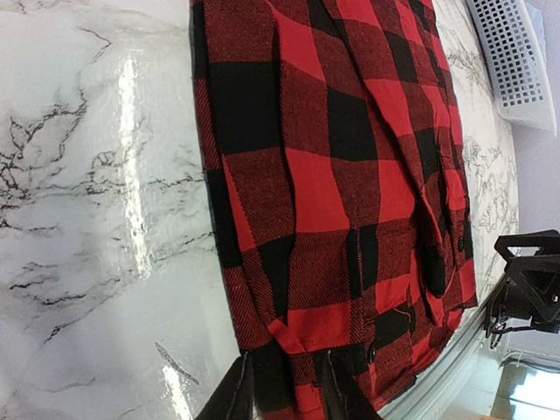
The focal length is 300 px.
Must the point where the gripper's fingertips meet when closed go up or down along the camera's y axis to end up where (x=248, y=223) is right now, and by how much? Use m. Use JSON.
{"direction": "up", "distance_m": 0.050}

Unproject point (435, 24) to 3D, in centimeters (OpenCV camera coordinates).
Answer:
(16.0, -20.5, 24.2)

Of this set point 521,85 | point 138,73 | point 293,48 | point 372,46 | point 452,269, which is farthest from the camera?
point 521,85

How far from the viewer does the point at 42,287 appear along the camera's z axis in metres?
0.08

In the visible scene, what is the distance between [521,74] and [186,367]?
1.834 feet

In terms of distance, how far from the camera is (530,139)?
18.66 inches

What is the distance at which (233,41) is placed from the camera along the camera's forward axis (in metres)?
0.11

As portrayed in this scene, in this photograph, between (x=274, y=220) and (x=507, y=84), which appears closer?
(x=274, y=220)

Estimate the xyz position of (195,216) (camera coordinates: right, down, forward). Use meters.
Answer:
(-0.036, 0.000, 0.114)

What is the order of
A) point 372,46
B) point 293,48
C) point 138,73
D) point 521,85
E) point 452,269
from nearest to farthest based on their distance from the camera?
1. point 138,73
2. point 293,48
3. point 372,46
4. point 452,269
5. point 521,85

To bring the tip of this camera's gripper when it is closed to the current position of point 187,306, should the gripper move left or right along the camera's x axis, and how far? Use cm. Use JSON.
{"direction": "left", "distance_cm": 4.1}

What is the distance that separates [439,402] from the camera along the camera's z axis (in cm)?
28.4

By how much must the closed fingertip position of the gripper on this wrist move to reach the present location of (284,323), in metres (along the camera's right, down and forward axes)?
(-0.001, -0.004, 0.036)

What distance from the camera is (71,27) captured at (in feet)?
0.26

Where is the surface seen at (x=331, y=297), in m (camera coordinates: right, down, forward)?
(0.022, 0.039, 0.138)

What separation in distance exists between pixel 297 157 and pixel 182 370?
0.342 ft

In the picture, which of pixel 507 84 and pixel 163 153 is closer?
pixel 163 153

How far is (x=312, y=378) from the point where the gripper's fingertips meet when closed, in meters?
0.05

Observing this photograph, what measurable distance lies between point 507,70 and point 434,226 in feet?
1.31

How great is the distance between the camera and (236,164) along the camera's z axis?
11.3cm

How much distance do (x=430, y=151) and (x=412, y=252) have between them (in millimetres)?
80

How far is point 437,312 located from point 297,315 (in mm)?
147

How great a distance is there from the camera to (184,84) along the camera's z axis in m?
0.11

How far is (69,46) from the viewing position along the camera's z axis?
0.08m

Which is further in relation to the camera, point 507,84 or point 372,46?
point 507,84

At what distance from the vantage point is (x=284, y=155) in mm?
124

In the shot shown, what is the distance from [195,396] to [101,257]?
7.4 cm
